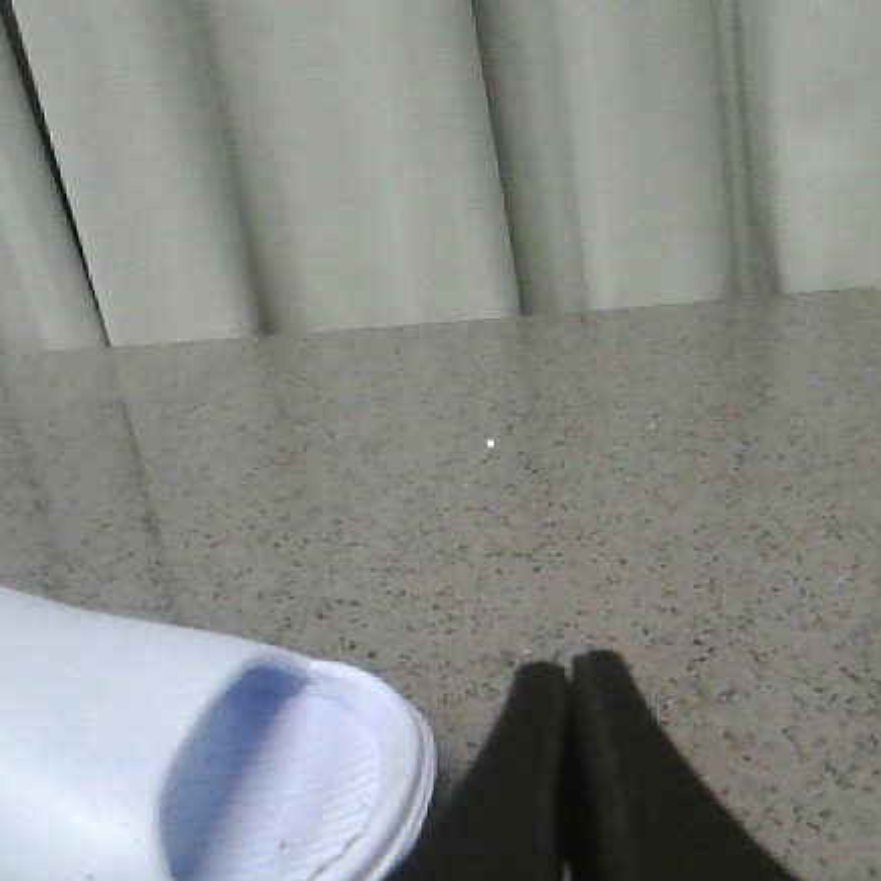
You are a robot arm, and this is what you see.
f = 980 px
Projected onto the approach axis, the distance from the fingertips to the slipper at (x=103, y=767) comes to 67 mm.
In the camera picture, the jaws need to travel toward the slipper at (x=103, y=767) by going down.
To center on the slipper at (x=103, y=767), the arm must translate left.
